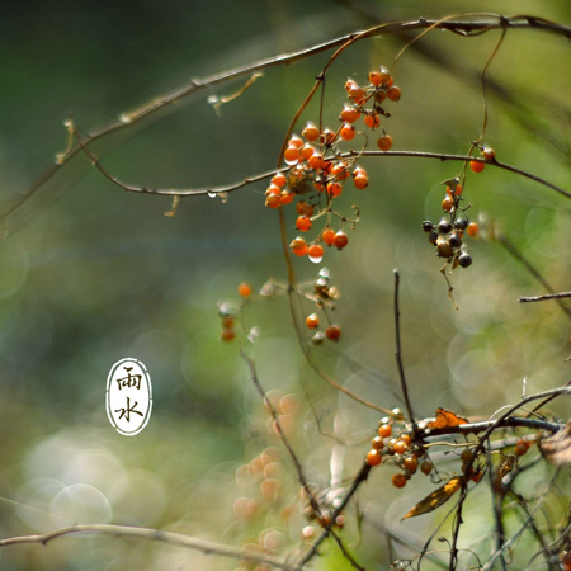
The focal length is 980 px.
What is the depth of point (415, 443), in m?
0.418
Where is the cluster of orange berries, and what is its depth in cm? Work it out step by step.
Location: (329, 166)
Edge pixels: (291, 250), (382, 67)
Size in the image = √((382 − 291)² + (250 − 67)²) = 204 px
True size ≈ 8.8 cm
Depth = focal length × true size / size in the image = 980 × 8.8 / 204 = 42.3 cm
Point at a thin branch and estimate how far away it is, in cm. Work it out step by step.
Location: (279, 430)
Edge pixels: (241, 349), (319, 514)
Size in the image = √((319 − 241)² + (514 − 349)²) = 183 px
True size ≈ 8.1 cm
Depth = focal length × true size / size in the image = 980 × 8.1 / 183 = 43.4 cm
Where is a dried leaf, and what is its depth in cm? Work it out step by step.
Location: (435, 498)
Edge pixels: (402, 518), (462, 479)
Size in the image = √((462 − 402)² + (518 − 479)²) = 72 px
True size ≈ 3.1 cm
Depth = focal length × true size / size in the image = 980 × 3.1 / 72 = 42.2 cm
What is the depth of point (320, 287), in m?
0.491
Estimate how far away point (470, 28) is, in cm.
40.0
